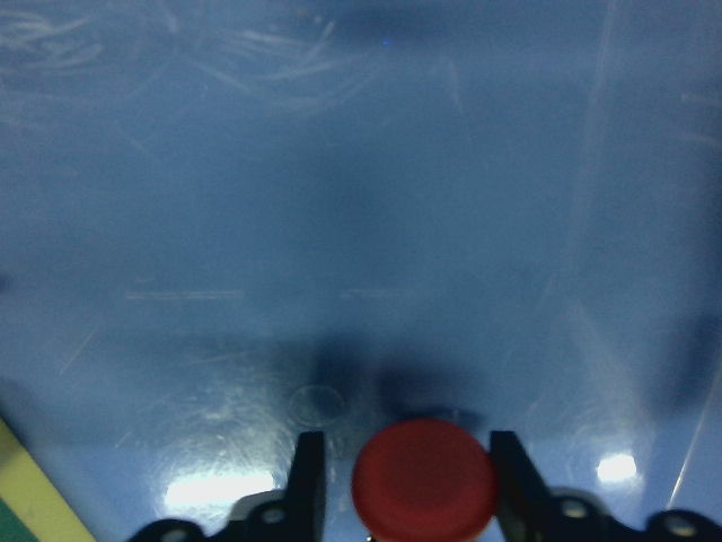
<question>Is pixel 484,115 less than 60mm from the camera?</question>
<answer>No</answer>
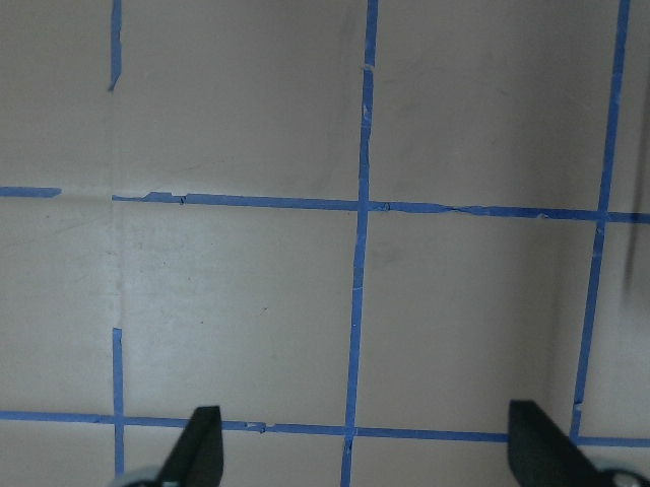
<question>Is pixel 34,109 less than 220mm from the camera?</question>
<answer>No</answer>
